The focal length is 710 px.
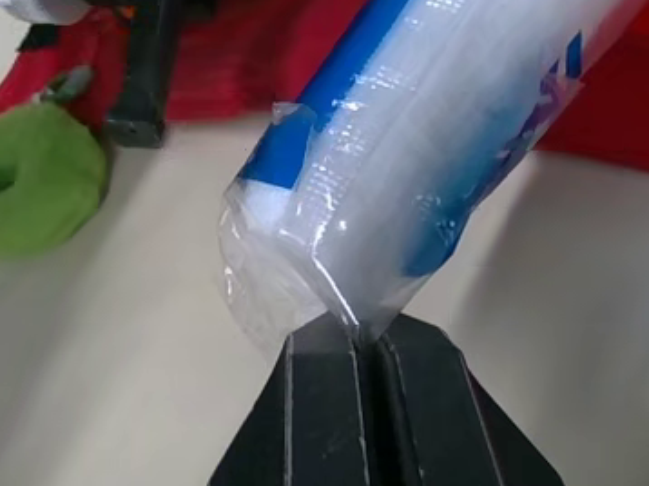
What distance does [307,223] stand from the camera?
0.305 ft

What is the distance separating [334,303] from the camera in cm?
9.2

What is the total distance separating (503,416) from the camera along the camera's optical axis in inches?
2.75

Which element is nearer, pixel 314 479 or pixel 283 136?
pixel 314 479

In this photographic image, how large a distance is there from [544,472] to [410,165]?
1.80 inches

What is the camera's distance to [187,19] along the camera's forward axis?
207 millimetres

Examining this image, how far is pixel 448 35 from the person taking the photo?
102 millimetres

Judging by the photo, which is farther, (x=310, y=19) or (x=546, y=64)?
(x=310, y=19)

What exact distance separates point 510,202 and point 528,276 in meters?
0.02

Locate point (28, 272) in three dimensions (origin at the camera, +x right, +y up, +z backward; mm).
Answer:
(-94, -9, -218)

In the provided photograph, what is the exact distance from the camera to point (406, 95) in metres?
0.10

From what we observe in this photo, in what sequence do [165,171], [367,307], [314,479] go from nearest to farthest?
[314,479]
[367,307]
[165,171]

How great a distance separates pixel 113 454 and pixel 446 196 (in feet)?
0.36

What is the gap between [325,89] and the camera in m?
0.10

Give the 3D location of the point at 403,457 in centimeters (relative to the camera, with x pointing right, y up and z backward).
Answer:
(0.7, -2.0, -6.5)

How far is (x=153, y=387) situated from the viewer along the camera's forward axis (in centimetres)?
17.2

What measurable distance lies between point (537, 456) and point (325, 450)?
0.02m

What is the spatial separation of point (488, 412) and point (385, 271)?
0.098 ft

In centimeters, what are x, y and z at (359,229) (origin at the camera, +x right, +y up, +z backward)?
(0.4, 0.2, -9.3)

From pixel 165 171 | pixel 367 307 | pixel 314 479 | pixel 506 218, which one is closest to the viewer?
pixel 314 479

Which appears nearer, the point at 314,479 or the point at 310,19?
the point at 314,479

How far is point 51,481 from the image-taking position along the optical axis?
6.68 inches
